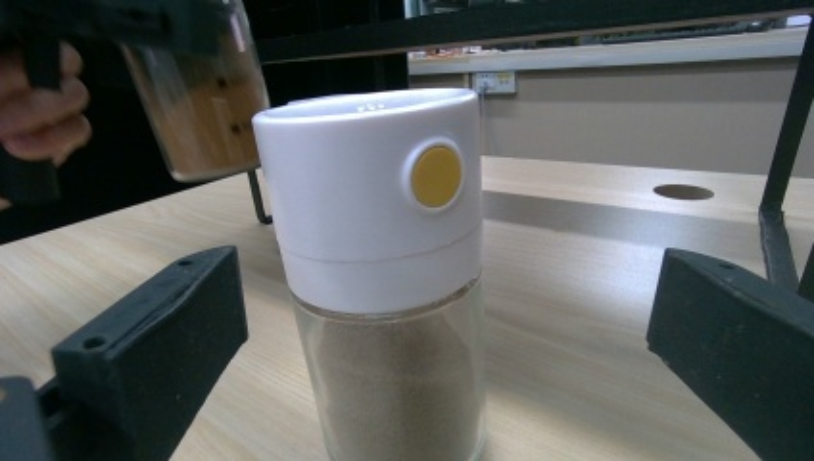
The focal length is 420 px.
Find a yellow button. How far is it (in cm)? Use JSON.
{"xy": [436, 175], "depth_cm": 8.9}
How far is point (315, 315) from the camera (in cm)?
10.8
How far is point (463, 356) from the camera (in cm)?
11.9
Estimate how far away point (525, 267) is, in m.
0.311
